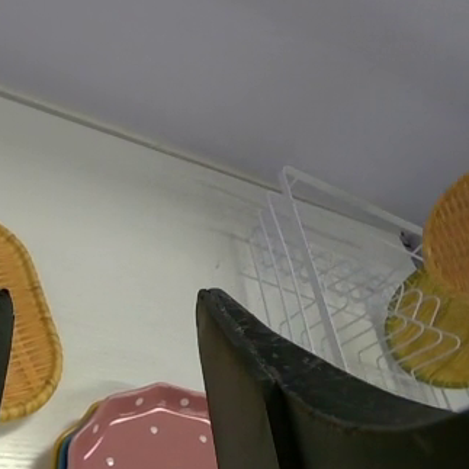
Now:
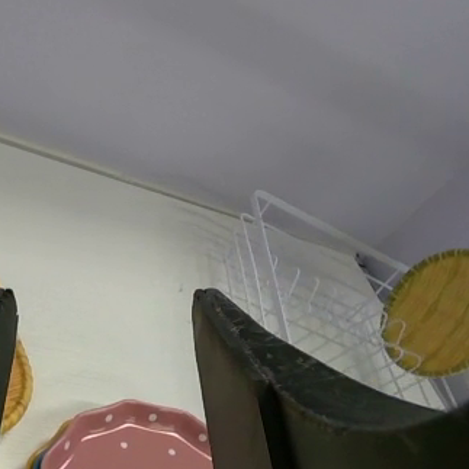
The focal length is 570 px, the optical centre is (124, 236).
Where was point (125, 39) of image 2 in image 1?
[169, 2]
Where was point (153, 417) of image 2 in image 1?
[184, 402]
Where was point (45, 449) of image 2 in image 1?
[73, 431]
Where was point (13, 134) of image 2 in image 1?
[49, 100]
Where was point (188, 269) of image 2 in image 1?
[219, 245]
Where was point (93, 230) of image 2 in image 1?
[129, 202]
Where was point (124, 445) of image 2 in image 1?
[154, 430]
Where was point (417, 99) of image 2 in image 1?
out of view
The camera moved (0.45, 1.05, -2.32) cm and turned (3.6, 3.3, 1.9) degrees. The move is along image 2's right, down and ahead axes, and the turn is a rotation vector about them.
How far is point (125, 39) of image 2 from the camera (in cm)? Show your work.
Same point in image 1: (169, 2)
Lens distortion: small
Corrected for the turn = (169, 2) rotated by (-3.6, -3.3, -1.9) degrees = (128, 43)
Disparity in y = 43 − 39 = 4 px, too small to triangulate
Estimated depth ≈ 72.1 cm
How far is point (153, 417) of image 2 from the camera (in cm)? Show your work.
Same point in image 1: (184, 402)
Lens distortion: small
Corrected for the turn = (184, 402) rotated by (-3.6, -3.3, -1.9) degrees = (158, 439)
Disparity in y = 439 − 417 = 22 px
Pixels from centre = 439 − 236 = 203 px
Depth = (focal length × move down − pixels from centre × move ahead) ÷ disparity = (570 × 1.05 − 203 × (-2.32)) ÷ 22 = (598.5 − (-470.96)) ÷ 22 = 1069.46 ÷ 22 = 48.6 cm
